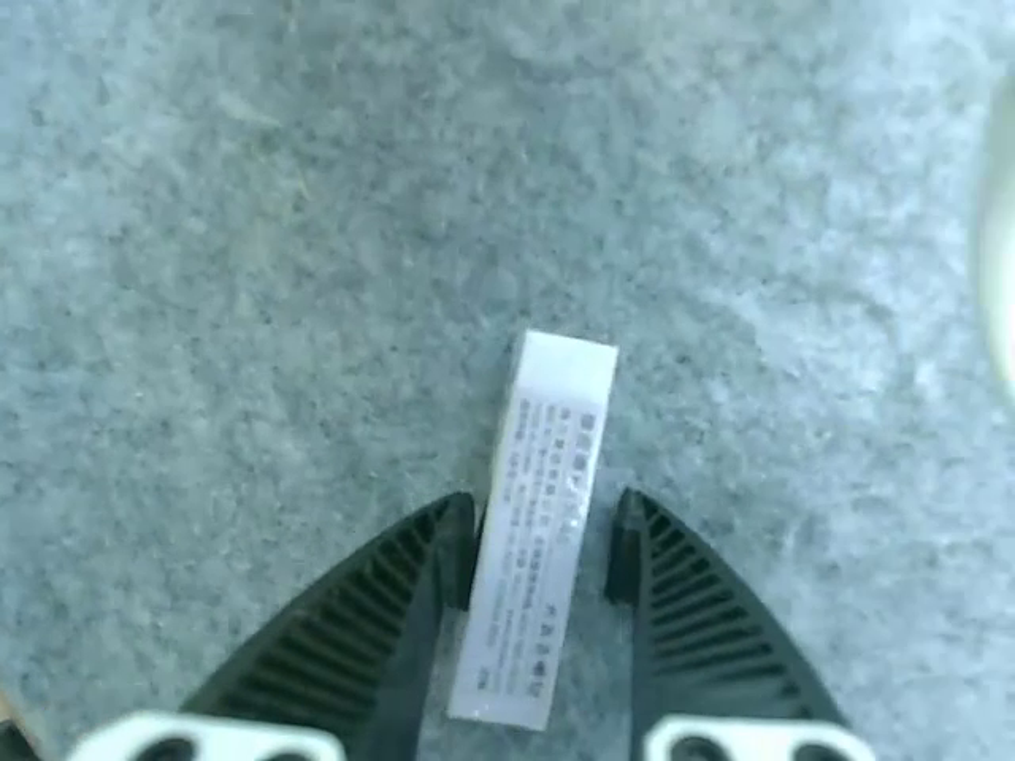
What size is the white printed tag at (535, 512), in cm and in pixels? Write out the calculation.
Physical span ~ 6.5 cm
Edges: (496, 724), (569, 337)
Span in the image = sqrt((569 - 496)**2 + (724 - 337)**2) = 394 px
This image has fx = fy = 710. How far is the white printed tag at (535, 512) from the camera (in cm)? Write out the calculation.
Distance from the camera = focal length * physical span / span in the image = 710 * 6.5 / 394 = 11.7 cm
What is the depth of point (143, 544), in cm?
13.7
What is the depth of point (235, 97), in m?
0.144
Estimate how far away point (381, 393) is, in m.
0.132
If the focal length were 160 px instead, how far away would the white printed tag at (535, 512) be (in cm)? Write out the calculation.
Distance from the camera = focal length * physical span / span in the image = 160 * 6.5 / 394 = 2.6 cm
